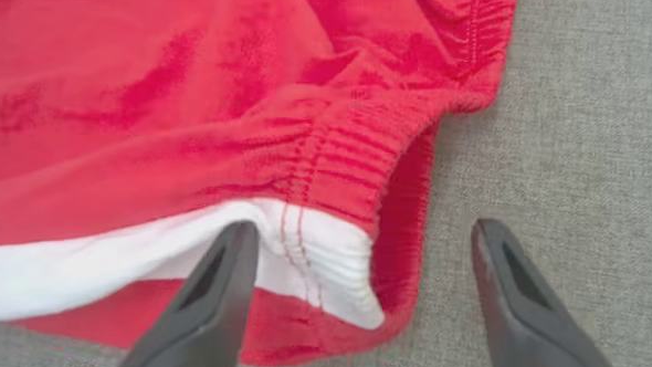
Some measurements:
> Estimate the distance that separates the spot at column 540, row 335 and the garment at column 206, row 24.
The garment at column 206, row 24 lies at a distance from the spot at column 540, row 335 of about 15.7 centimetres.
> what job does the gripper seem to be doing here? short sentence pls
It seems to be handling a piece of clothing, perhaps to grasp or fold it.
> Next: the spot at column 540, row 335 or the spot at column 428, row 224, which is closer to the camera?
Between the spot at column 540, row 335 and the spot at column 428, row 224, the lens is nearest to the spot at column 540, row 335.
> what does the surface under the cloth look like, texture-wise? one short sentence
It's grey with a fine, woven-looking texture.
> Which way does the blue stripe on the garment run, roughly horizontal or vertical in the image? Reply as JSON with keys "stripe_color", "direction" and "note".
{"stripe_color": "white", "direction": "roughly horizontal", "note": "the stripe is white, not blue"}
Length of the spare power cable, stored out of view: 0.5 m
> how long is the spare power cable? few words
0.5 m
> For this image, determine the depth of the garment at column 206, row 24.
The z-distance from the camera to the garment at column 206, row 24 is 19.3 centimetres.
